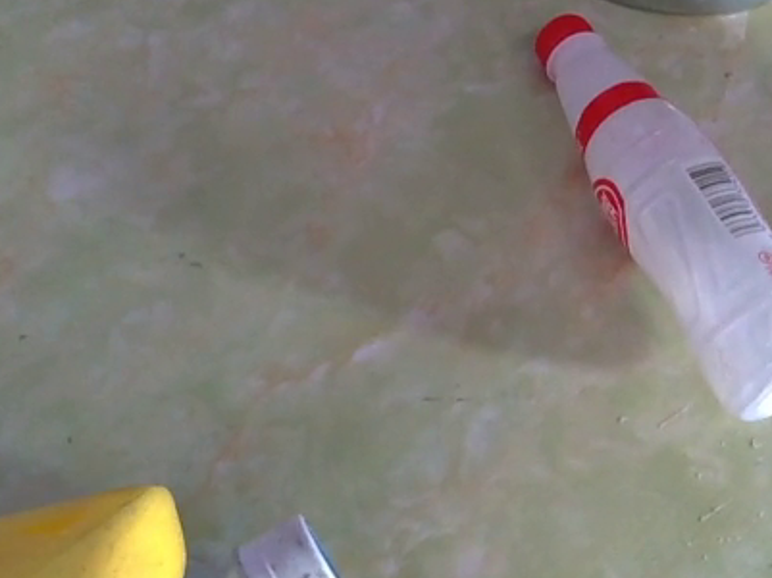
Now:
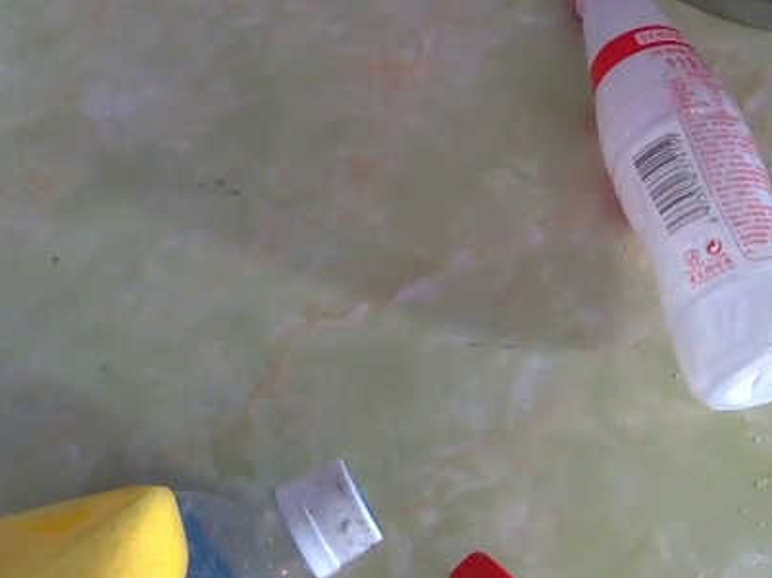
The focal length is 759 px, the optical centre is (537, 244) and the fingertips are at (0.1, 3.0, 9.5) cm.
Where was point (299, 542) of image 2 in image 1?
out of view
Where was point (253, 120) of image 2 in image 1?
[211, 194]
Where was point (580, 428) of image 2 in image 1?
[530, 474]
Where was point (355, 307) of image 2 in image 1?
[314, 368]
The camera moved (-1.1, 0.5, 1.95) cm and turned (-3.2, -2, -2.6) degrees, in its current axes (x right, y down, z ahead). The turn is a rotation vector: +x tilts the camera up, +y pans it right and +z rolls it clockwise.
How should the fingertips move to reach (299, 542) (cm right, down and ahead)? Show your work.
Same point in image 1: out of view, so can't triangulate
Depth by eye ≈ 20.2 cm
Right of the camera = (x - centre x) × depth / focal length = (299 - 537) × 20.2 / 759 = -6.3 cm
Down from the camera = (y - centre y) × depth / focal length = (542 - 244) × 20.2 / 759 = 7.9 cm
Offset = (right, down, depth) - fingertips = (-6.3, 7.9, 20.2) - (0.1, 3.0, 9.5) = (-6.4, 4.9, 10.7) cm
Between the fingers? no
